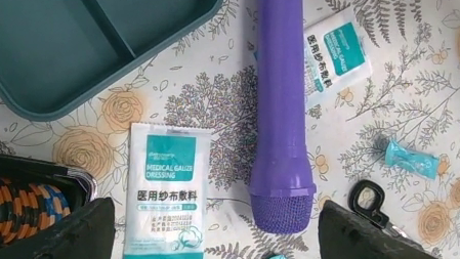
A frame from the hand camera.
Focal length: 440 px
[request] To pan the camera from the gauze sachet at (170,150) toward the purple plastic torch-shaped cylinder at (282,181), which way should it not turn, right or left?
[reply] left
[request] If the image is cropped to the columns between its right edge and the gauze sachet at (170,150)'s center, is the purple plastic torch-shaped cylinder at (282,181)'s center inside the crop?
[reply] yes
